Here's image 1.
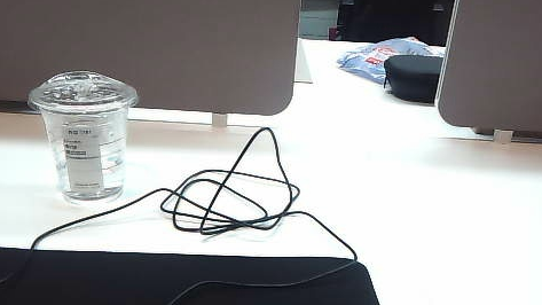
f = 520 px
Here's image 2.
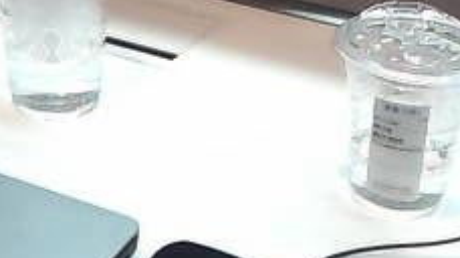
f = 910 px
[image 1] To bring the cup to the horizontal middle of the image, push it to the right.
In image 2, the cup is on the right.
